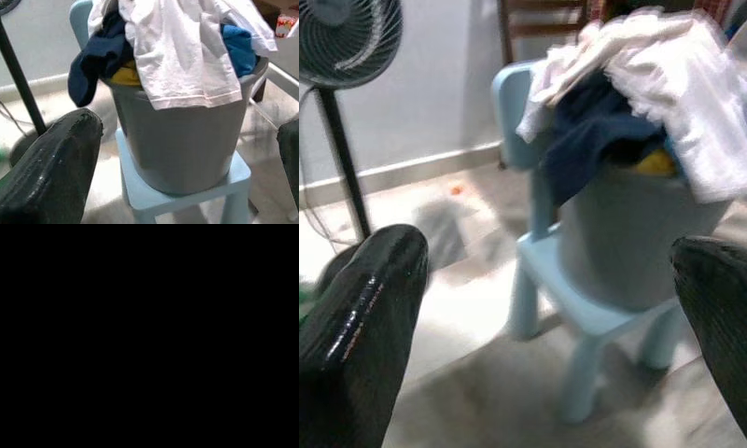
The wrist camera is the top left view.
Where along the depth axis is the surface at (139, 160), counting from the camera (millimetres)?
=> About 593 millimetres
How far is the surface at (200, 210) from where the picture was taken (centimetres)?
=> About 96.2 centimetres
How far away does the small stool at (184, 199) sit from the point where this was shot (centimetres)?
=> About 61.7 centimetres
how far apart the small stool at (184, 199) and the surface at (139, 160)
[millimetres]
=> About 137 millimetres
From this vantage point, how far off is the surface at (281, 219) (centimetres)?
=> About 89.5 centimetres
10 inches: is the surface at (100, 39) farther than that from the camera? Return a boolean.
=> True
